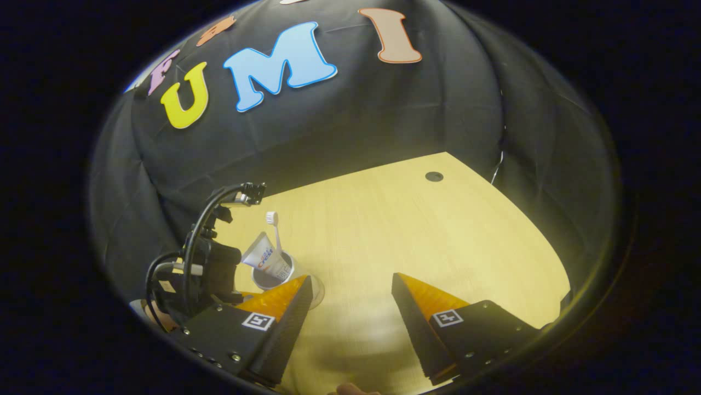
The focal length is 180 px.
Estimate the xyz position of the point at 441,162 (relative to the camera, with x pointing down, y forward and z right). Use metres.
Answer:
(-0.153, 0.525, 0.302)

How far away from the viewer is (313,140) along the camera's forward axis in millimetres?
523

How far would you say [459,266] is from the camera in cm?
24.7

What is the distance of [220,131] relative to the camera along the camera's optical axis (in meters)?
0.467

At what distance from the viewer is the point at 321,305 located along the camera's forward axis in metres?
0.250

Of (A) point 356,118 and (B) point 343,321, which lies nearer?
(B) point 343,321

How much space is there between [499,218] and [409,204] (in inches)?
9.08

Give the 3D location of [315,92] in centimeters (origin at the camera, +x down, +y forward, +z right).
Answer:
(-36.8, 41.6, -10.7)

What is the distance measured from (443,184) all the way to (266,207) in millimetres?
574

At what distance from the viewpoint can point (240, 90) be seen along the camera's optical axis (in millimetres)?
385

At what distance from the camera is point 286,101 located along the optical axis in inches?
16.97

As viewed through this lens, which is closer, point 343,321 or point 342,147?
point 343,321

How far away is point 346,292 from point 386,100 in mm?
563

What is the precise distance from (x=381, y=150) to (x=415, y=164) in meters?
0.125

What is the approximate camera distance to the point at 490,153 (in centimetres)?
52.7

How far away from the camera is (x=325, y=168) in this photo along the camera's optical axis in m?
0.590

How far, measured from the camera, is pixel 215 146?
1.631ft

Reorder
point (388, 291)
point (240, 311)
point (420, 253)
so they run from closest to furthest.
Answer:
point (240, 311) < point (388, 291) < point (420, 253)

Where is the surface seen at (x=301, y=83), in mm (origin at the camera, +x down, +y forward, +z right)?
(-400, 390, -148)

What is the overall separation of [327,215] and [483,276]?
0.392 m

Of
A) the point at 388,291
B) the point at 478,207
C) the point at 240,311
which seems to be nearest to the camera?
the point at 240,311

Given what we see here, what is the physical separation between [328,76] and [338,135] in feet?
0.718

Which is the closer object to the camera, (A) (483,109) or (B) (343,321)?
(B) (343,321)
